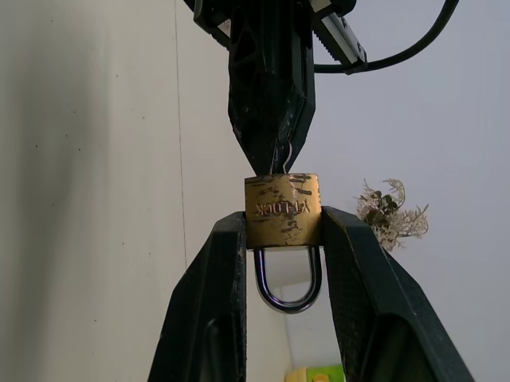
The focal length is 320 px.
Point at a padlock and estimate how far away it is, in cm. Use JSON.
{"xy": [282, 200], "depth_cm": 9.7}
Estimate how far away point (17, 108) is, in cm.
18.9
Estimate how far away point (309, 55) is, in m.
0.128
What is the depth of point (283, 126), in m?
0.112
